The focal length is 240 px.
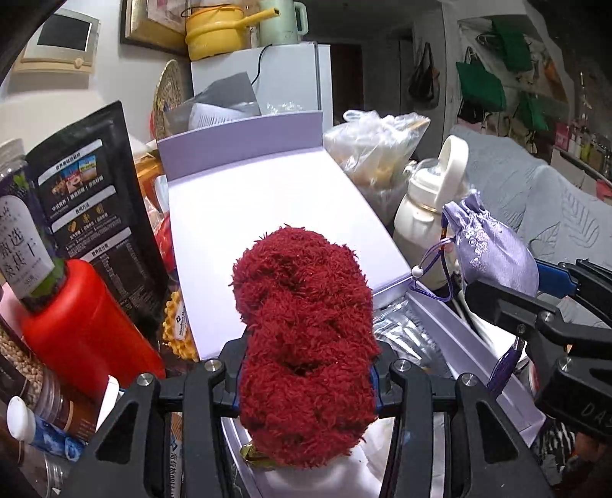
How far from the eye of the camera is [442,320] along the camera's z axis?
8.04 inches

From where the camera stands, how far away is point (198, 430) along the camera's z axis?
4.7 cm

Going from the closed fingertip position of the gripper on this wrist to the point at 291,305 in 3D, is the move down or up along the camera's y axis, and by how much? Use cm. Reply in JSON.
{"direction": "up", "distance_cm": 1.7}

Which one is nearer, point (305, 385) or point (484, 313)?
point (305, 385)

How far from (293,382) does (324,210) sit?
0.214 meters

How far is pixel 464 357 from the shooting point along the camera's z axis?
7.12 inches

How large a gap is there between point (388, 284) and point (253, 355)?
18.2cm

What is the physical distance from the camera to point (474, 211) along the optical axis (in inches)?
4.30

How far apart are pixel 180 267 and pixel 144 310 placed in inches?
3.72

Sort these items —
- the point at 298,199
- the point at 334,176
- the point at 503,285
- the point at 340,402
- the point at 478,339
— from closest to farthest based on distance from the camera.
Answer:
the point at 340,402, the point at 503,285, the point at 478,339, the point at 298,199, the point at 334,176

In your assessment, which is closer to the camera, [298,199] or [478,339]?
[478,339]

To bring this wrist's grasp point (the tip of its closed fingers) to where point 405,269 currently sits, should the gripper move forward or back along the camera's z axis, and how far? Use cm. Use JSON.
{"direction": "forward", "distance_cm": 10.7}

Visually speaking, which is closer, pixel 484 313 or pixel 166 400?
pixel 166 400

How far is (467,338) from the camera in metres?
0.176

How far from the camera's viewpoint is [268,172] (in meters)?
0.275

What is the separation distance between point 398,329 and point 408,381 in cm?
15.2

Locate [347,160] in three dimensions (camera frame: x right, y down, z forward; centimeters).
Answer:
(5.9, -13.7, 30.1)

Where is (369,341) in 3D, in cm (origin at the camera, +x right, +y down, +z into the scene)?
(2.4, 3.0, 8.0)

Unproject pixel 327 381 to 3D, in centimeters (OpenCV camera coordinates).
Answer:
(0.7, 3.7, 6.5)

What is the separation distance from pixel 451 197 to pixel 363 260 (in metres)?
0.113

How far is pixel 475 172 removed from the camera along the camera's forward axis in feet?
1.943

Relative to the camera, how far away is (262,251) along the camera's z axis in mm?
106

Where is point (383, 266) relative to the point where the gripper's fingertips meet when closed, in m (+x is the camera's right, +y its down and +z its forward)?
(0.082, -0.027, 0.104)

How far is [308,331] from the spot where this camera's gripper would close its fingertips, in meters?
0.053

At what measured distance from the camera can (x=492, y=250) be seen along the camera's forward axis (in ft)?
0.292

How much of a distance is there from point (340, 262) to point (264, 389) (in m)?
0.061

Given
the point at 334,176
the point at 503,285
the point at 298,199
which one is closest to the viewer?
the point at 503,285
